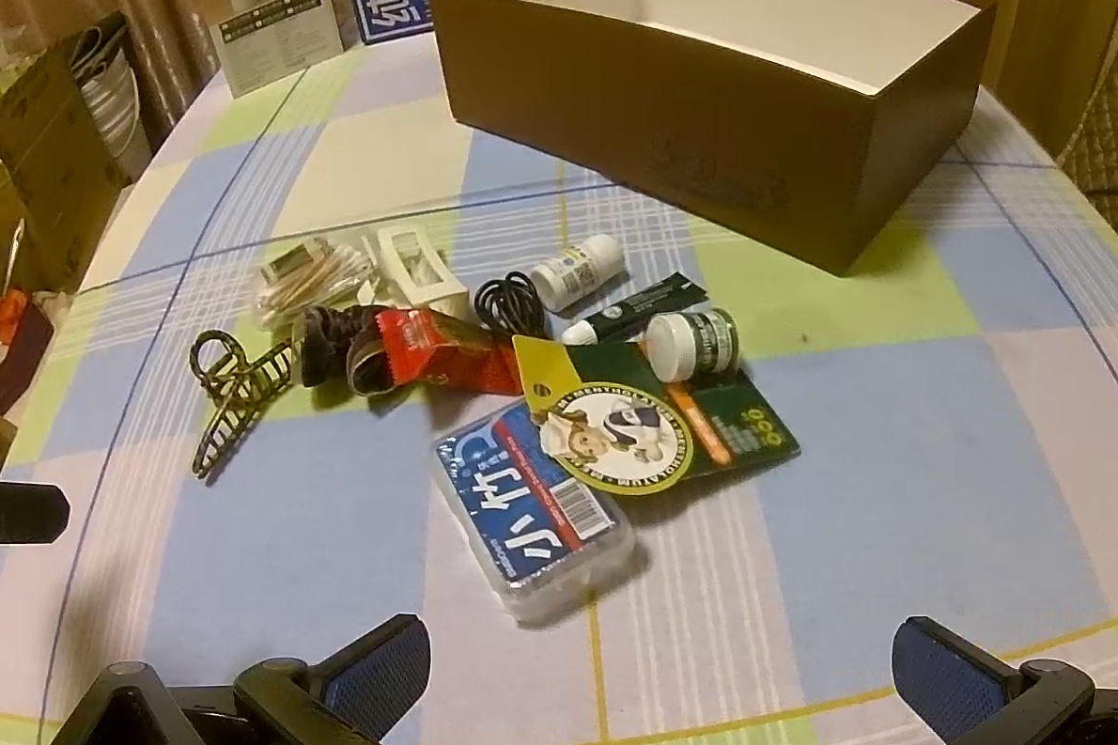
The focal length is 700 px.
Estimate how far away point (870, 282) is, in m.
0.385
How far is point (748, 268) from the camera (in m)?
0.393
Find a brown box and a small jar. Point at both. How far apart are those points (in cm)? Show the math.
Brown box: at (767, 85), depth ≈ 31.8 cm
Small jar: at (683, 344), depth ≈ 31.2 cm
Difference in the image plane ≈ 14.4 cm
Depth difference = 31.8 - 31.2 = 0.6 cm
Straight-line distance = √(difference in the image plane² + depth difference²) = √(14.4² + 0.6²) = 14.4 cm
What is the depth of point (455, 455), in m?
0.284
